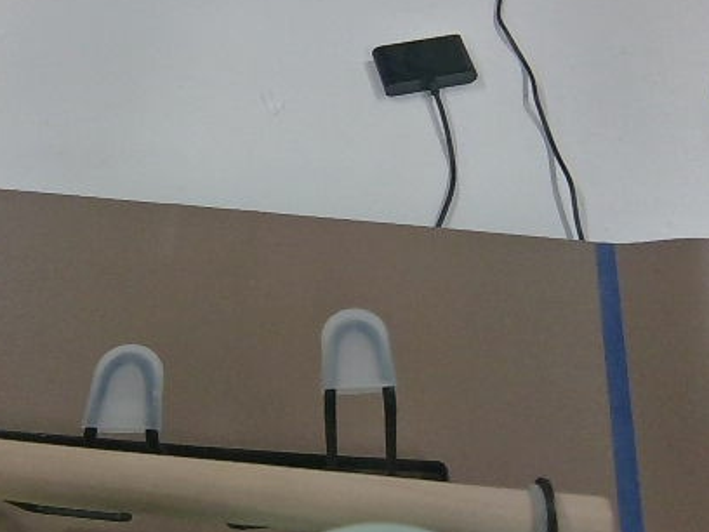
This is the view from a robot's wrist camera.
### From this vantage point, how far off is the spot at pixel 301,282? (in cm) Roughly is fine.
42

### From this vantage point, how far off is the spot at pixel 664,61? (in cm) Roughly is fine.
66

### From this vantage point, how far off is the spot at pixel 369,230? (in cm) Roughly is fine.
44

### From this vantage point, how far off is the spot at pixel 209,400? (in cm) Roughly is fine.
38

